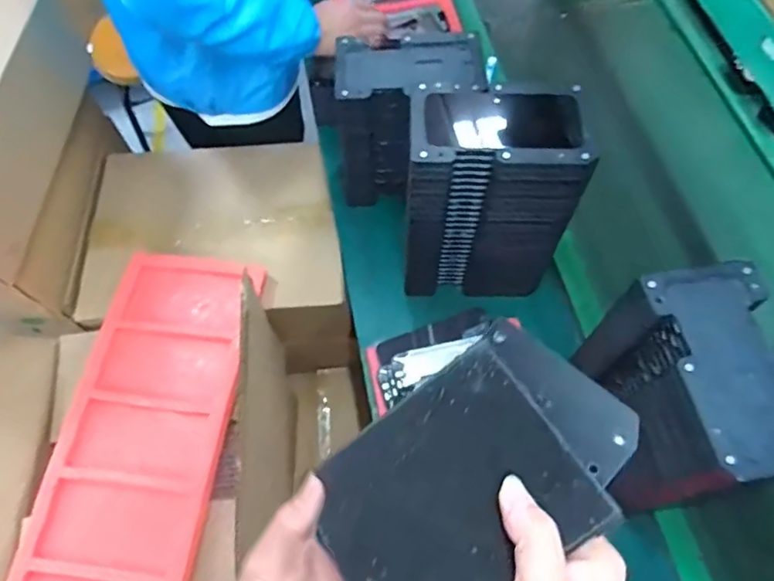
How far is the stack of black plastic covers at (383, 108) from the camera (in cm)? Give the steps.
Opposite edges: (309, 84), (486, 84)
True size ≈ 25.6 cm
Size in pixels = 486 - 309 = 177 px
Focal length ≈ 560 px
Distance = focal length * true size / size in pixels = 560 * 25.6 / 177 = 81.0 cm
